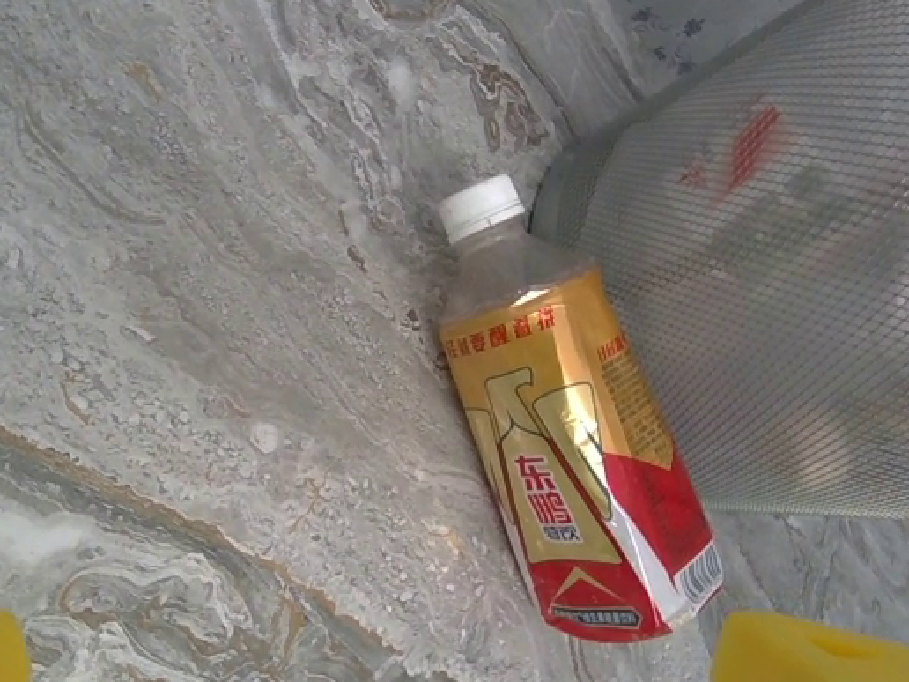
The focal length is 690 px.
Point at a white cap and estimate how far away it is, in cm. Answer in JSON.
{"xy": [488, 203], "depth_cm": 25.4}
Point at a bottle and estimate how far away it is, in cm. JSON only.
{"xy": [583, 467], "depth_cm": 24.9}
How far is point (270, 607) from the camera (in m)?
0.228
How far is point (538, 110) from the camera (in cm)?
35.7
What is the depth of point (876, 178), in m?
0.210
